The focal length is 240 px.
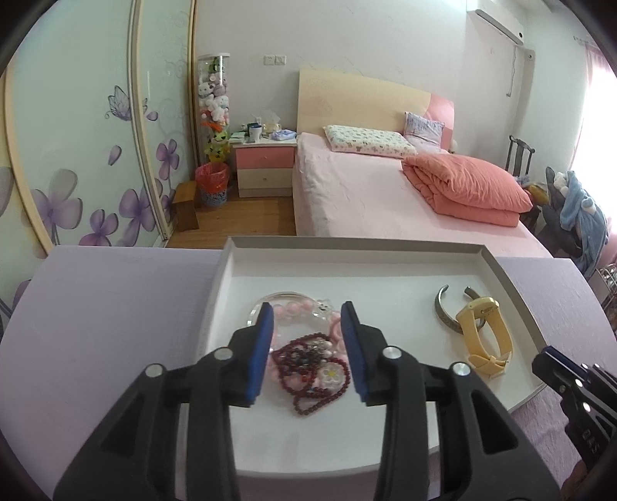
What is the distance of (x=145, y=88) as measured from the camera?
832 mm

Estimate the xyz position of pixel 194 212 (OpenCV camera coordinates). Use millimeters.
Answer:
(-745, -255, 1411)

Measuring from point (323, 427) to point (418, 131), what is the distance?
2.15 m

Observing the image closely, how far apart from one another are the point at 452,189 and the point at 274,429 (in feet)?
3.55

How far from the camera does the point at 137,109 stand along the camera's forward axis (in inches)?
32.00

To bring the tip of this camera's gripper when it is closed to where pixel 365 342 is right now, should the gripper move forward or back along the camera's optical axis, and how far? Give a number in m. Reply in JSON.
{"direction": "back", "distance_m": 0.048}

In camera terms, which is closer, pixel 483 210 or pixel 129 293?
pixel 129 293

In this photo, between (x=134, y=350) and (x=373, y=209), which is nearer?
(x=134, y=350)

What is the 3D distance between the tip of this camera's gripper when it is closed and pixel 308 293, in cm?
9.5

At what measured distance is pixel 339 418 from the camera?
0.14 meters

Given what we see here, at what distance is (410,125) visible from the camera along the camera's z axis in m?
1.68

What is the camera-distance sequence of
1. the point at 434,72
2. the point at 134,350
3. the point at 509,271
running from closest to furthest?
the point at 134,350 < the point at 509,271 < the point at 434,72

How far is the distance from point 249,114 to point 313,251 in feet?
6.20

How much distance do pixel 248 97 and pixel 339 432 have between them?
6.789ft

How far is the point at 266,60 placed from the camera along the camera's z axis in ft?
4.59

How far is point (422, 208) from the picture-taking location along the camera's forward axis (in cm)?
103.1

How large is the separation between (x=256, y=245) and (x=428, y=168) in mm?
1161

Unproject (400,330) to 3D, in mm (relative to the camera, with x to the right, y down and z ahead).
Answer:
(85, 72, 197)

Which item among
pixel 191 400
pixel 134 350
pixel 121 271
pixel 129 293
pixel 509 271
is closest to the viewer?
pixel 191 400

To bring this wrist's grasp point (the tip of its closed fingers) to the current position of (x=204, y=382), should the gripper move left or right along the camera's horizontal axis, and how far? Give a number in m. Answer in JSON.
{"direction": "left", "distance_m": 0.032}

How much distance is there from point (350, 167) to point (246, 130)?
100.0 cm

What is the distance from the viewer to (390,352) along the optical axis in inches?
2.95

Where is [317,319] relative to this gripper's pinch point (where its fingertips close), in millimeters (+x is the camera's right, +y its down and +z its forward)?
(8, 22, 63)

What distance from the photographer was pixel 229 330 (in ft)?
0.60

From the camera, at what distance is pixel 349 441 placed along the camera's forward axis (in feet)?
0.40

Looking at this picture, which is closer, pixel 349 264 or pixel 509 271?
pixel 349 264

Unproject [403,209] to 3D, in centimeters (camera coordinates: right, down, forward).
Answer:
(43.5, -19.4, 100.3)
